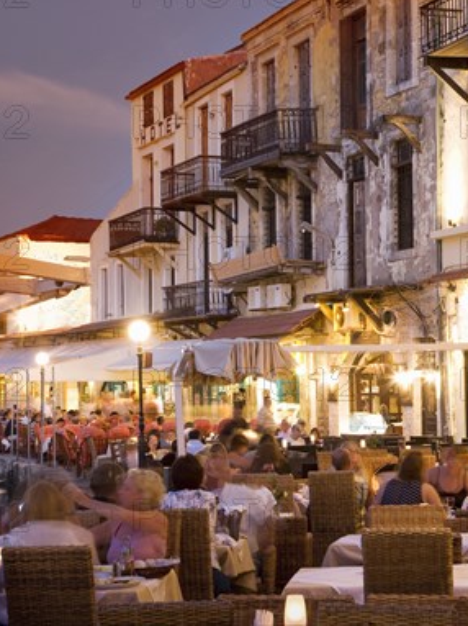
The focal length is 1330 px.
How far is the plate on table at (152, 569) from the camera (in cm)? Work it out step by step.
Edge pixels: (131, 570), (178, 566)
Actual size ≈ 29.3 cm
Size in pixels = √((178 − 131)² + (570 − 566)²) = 47 px
Depth = focal length × actual size ÷ size in pixels = 1330 × 29.3 ÷ 47 = 829.1 cm
